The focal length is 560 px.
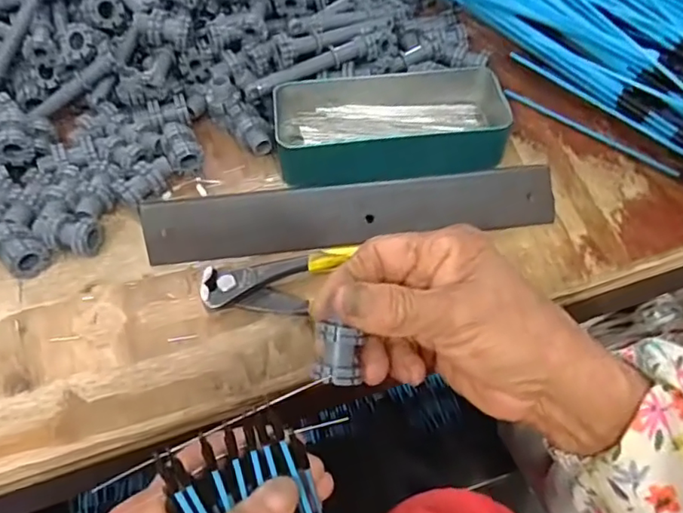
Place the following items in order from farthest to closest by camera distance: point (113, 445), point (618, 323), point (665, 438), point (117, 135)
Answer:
point (618, 323)
point (117, 135)
point (113, 445)
point (665, 438)

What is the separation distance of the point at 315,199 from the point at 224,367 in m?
0.114

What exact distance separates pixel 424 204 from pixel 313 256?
7.5cm

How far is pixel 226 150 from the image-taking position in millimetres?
395

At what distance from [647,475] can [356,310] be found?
0.137m

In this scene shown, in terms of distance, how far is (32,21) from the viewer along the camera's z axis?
0.405 m

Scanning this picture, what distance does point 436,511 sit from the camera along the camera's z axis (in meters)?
0.396

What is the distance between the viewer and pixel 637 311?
0.562m

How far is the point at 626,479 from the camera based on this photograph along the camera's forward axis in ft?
0.755

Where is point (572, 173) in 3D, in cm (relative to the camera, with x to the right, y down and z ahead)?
(15.6, -5.6, 37.7)

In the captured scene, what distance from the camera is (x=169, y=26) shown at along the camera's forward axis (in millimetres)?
385

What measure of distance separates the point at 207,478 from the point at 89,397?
10.2 cm

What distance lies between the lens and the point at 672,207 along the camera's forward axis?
359mm

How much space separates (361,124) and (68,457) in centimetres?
27.3

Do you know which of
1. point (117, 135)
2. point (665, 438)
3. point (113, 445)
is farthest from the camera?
point (117, 135)

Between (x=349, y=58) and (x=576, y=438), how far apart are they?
0.279 m

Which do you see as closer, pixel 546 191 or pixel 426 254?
pixel 426 254

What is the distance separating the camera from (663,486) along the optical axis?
0.743ft

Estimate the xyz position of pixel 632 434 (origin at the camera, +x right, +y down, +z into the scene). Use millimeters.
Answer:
(119, 73, 228)

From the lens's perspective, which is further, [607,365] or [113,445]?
[113,445]

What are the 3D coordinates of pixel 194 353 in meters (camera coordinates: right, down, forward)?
(-0.081, 0.053, 0.307)

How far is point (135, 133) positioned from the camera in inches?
15.05

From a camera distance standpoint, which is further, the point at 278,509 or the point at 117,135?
the point at 117,135
